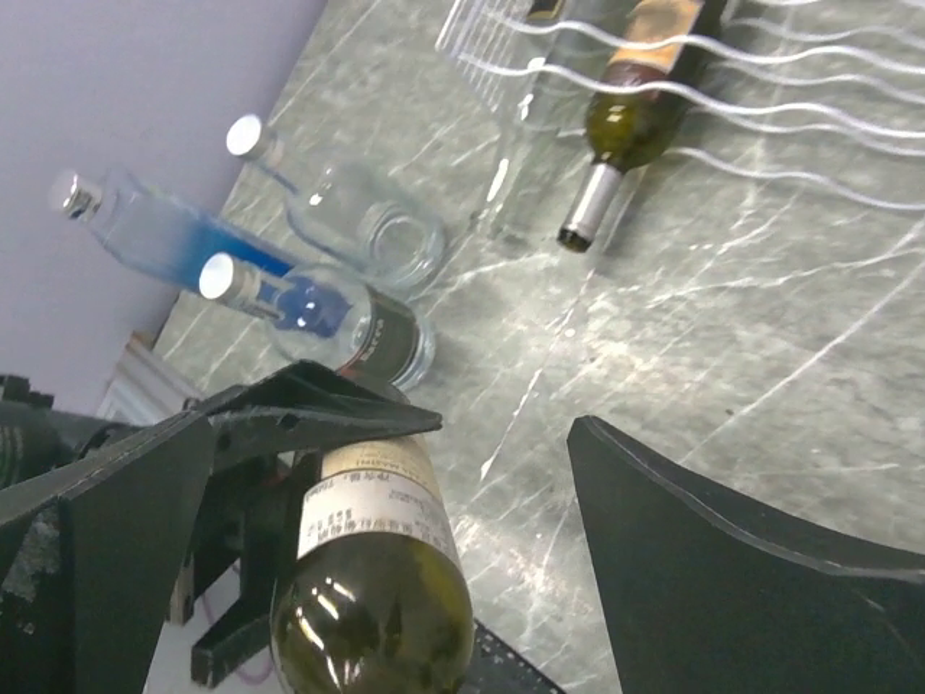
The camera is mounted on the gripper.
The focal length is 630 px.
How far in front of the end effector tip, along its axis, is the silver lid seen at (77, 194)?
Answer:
I'd say 27.9 cm.
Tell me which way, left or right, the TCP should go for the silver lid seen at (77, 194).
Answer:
Left, judging by the image.
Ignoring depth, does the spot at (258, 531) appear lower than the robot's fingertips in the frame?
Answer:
Yes.
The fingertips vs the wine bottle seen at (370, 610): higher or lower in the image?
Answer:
The fingertips are higher in the image.
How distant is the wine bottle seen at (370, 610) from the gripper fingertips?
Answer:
It measures 8.4 cm.
